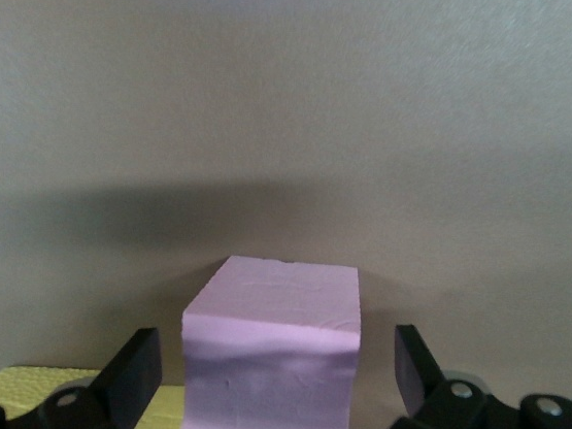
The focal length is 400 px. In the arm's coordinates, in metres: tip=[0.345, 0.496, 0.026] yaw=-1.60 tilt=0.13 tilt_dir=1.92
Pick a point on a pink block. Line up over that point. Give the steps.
Pink block: at (273, 371)
Going straight down, the gripper lands at: (279, 331)
Gap right in the picture ≈ 0.003 m
Gap up in the picture ≈ 0.000 m
Picture right, in the arm's axes = (cos(yaw), sin(yaw)) = (cos(-1.60), sin(-1.60)) = (-0.029, -1.000)
Picture up, in the arm's axes = (-sin(yaw), cos(yaw)) = (1.000, -0.029)
Move = gap right · picture right + gap up · picture up = 0.003 · (-0.029, -1.000) + 0.000 · (1.000, -0.029) = (0.000, -0.003) m
Goal = tip + move = (0.345, 0.496) + (0.000, -0.003) = (0.345, 0.493) m
Distance to move = √(0.000² + (-0.003)²) = 0.003 m
Lined up already (within 0.02 m)? 0.003 < 0.02, so yes
